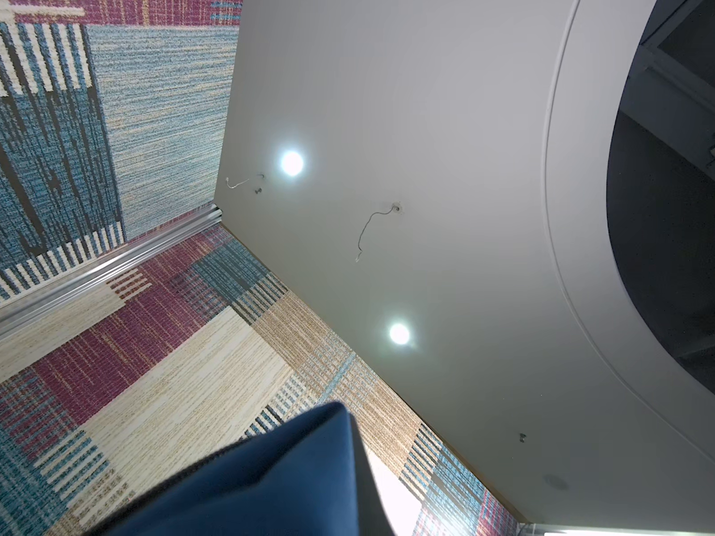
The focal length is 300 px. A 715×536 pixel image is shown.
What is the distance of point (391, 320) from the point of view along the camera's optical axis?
7.535 ft

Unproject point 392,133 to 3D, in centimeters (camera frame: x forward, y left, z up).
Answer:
(158.4, -17.6, 66.7)

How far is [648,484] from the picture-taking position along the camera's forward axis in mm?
1870

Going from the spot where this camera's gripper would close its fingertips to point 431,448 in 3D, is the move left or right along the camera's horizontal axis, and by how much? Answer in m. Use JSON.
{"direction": "right", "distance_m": 0.171}

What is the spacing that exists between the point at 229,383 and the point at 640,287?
213.2cm

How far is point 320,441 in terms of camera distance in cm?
8.0

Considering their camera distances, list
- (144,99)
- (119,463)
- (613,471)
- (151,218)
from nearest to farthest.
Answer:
1. (144,99)
2. (119,463)
3. (151,218)
4. (613,471)

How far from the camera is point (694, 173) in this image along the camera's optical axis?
143.3 centimetres

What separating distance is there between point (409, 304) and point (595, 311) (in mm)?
991

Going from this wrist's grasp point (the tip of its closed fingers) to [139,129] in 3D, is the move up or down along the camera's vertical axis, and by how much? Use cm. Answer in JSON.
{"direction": "up", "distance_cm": 25.3}

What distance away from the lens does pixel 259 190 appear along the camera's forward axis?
2365 millimetres

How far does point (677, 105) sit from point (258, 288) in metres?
1.86

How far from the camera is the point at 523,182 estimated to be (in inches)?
55.02

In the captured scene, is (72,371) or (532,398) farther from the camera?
(532,398)

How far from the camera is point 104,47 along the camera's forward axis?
34.0 centimetres

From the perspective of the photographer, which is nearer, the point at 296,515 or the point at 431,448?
the point at 296,515

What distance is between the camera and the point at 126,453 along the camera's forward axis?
469 millimetres

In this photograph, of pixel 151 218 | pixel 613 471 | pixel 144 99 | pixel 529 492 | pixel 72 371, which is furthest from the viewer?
pixel 529 492

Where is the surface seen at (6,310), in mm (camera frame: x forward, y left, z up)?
(467, 587, -66)

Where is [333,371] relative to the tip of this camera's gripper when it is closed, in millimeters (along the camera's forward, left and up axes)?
(590, 52, -170)

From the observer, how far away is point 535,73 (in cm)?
118.4

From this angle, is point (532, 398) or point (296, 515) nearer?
point (296, 515)

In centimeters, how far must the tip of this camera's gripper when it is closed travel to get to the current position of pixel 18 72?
47.8

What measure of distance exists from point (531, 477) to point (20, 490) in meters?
2.85

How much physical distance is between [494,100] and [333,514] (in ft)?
5.03

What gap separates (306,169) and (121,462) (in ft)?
5.88

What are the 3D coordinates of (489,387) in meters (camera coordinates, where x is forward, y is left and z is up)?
(2.125, -0.883, -0.757)
